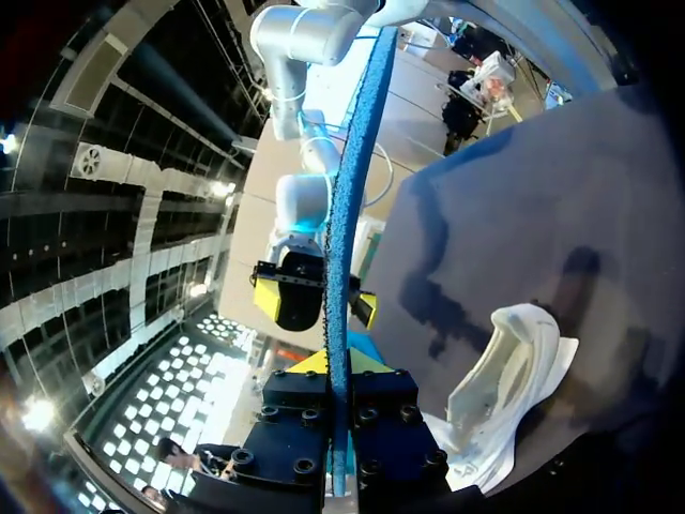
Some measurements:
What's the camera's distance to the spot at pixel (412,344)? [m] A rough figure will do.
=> 0.48
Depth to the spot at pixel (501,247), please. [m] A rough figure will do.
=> 0.31
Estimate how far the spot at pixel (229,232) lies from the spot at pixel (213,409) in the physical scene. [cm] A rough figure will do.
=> 549
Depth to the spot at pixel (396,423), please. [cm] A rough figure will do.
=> 6
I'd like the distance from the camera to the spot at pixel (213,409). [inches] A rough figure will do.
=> 183
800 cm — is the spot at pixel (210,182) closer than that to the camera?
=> yep
